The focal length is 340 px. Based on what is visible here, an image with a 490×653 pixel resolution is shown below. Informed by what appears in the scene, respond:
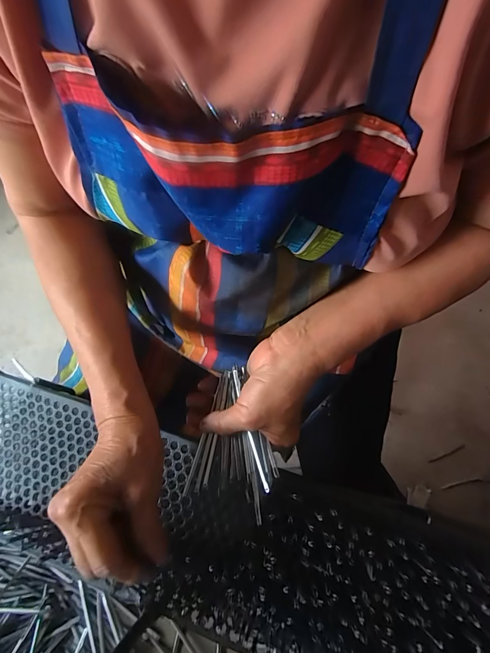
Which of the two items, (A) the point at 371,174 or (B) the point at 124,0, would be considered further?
(A) the point at 371,174

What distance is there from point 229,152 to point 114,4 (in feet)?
0.226

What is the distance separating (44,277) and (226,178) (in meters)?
0.224

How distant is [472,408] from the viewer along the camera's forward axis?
89.6 cm

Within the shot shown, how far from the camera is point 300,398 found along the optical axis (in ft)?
0.905

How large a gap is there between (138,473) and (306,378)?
0.481 feet

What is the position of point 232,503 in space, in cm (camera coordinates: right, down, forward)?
(-1.2, 16.9, 32.1)

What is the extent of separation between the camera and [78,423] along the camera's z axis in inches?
14.54

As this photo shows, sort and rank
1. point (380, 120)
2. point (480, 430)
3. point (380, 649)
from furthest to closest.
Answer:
point (480, 430)
point (380, 649)
point (380, 120)

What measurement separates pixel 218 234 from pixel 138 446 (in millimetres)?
173

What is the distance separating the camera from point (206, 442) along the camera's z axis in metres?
0.315

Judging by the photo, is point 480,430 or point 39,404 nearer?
point 39,404

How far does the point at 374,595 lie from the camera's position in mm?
261

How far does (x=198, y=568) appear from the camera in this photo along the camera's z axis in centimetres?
30.6

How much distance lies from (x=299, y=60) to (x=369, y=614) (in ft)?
1.181

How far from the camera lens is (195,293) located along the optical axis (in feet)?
0.972

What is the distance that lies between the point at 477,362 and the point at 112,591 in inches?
38.45

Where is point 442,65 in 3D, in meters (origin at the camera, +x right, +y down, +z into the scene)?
(0.080, -0.105, 0.135)

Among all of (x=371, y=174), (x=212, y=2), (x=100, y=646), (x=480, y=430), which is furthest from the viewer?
(x=480, y=430)

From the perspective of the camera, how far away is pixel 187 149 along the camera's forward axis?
14.9 centimetres

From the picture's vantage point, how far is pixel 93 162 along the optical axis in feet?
0.700

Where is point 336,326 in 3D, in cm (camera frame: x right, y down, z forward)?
(7.5, 0.0, 27.5)

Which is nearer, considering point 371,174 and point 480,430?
point 371,174
